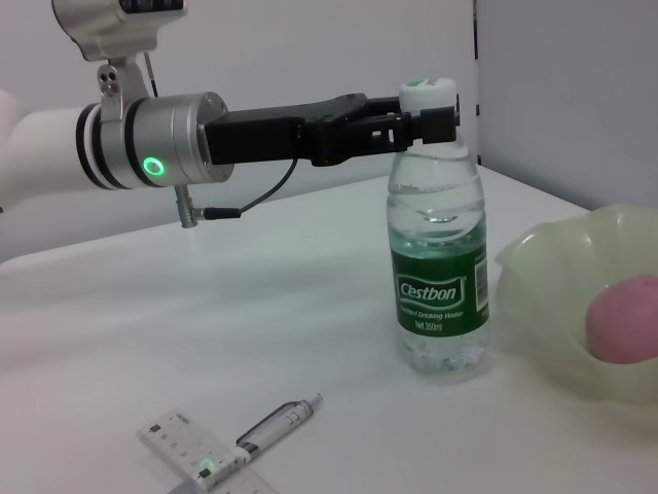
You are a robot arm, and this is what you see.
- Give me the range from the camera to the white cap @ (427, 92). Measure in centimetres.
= 33.8
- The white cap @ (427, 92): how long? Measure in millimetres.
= 30
